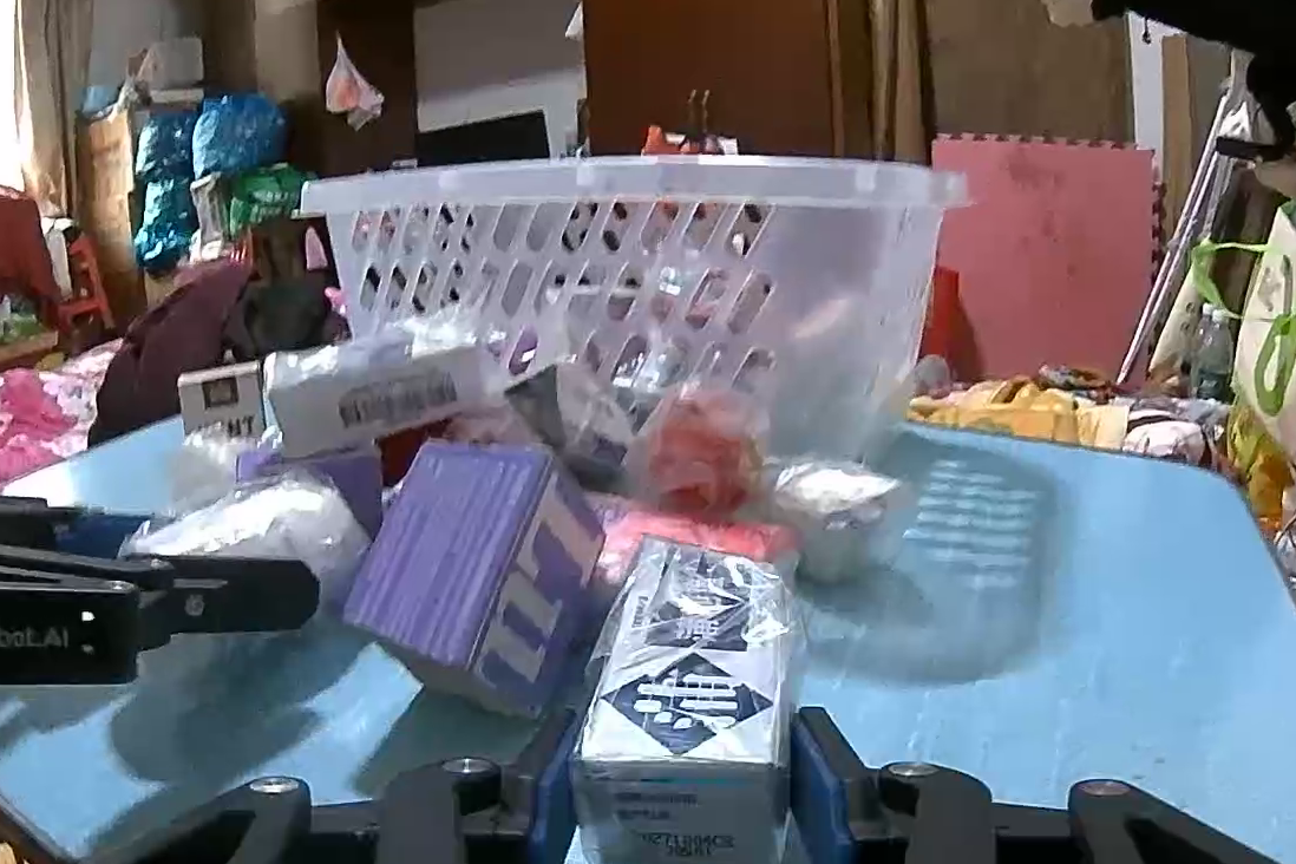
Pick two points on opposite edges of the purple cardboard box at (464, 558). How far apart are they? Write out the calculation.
Physical span ≈ 5.2 cm
Opposite edges: (381, 528), (585, 604)
Span in the image = √((585 − 381)² + (604 − 528)²) = 218 px
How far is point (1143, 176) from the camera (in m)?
2.33
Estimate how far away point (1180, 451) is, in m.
0.93
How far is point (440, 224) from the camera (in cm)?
33.0
